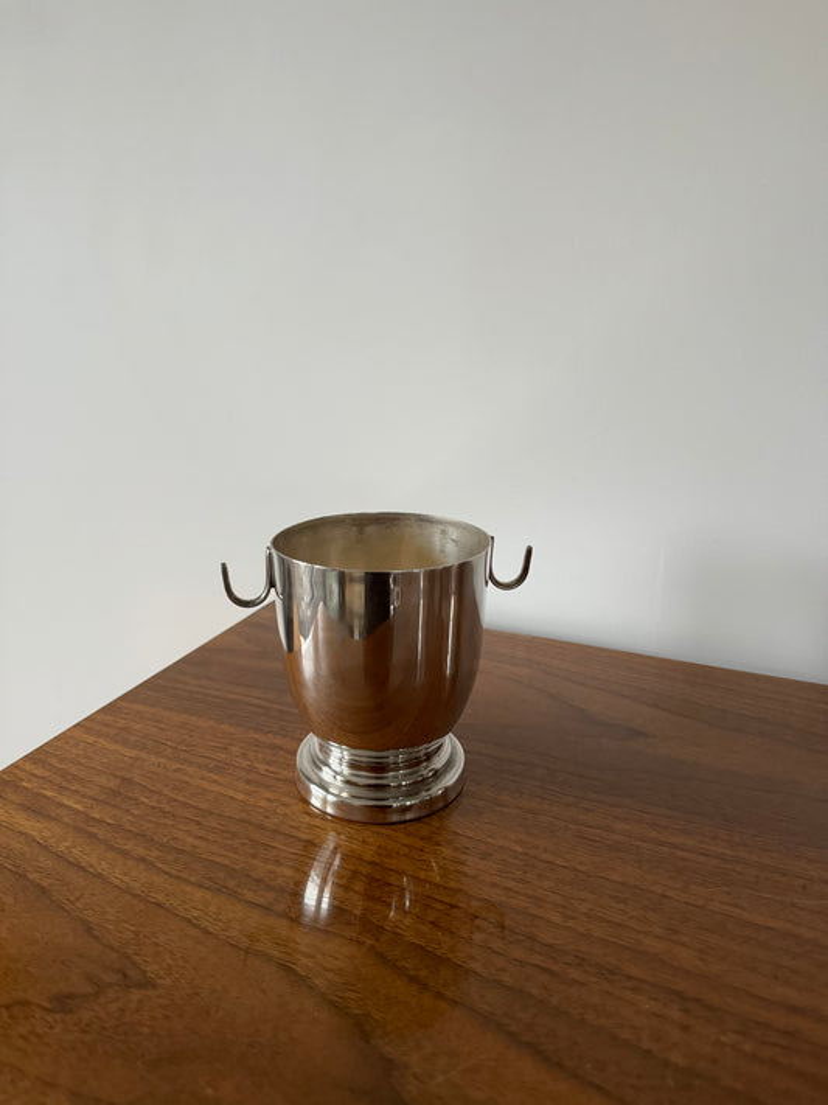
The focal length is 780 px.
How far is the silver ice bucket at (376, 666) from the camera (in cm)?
48.3
